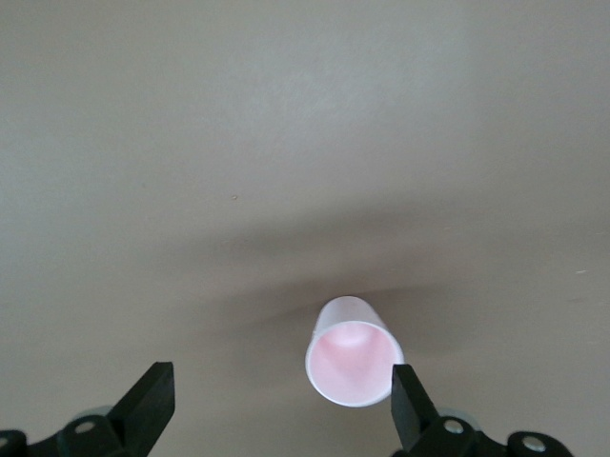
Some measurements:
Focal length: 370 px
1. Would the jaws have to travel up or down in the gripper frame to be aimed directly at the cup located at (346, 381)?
Down.
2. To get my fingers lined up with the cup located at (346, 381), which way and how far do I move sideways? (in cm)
4 cm right.
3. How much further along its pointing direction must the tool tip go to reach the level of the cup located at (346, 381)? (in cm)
15 cm.
